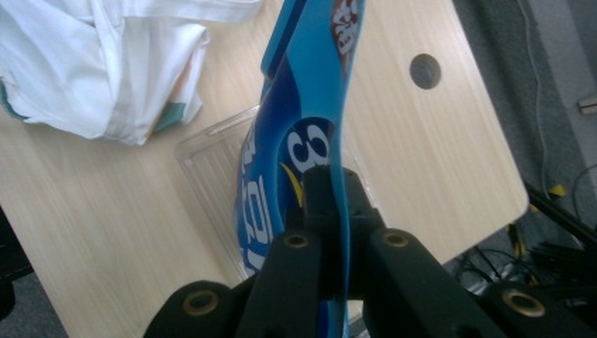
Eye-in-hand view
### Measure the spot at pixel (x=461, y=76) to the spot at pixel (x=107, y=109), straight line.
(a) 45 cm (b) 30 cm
a

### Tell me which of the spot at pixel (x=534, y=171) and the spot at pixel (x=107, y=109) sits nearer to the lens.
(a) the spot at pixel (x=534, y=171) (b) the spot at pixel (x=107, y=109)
b

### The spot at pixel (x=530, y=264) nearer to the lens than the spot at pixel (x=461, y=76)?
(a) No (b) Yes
a

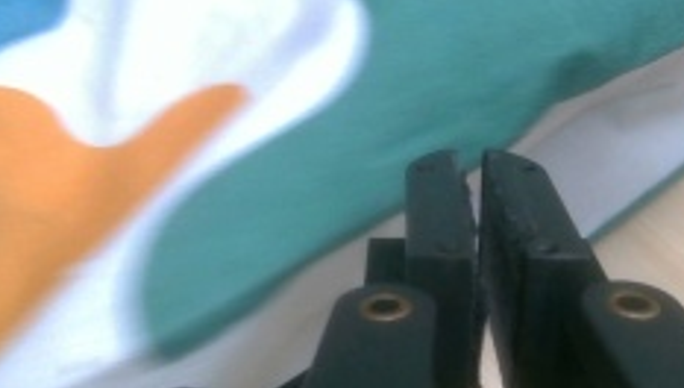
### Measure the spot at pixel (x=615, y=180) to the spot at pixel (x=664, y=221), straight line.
2 cm

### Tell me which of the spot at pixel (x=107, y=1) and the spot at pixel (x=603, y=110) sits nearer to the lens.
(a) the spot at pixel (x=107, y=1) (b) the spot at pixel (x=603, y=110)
b

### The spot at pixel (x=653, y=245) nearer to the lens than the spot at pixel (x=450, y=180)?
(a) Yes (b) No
b

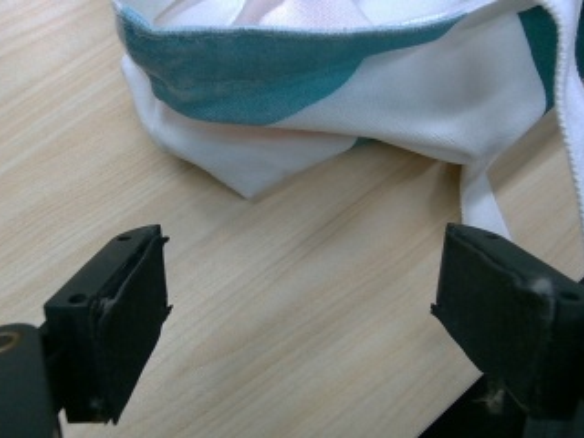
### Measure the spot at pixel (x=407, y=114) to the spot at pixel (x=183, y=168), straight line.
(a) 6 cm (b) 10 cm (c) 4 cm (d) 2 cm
b

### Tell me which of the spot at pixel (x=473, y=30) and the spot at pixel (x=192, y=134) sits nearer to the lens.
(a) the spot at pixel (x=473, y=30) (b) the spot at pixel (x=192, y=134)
a

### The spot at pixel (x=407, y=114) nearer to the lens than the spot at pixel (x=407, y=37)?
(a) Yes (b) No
b

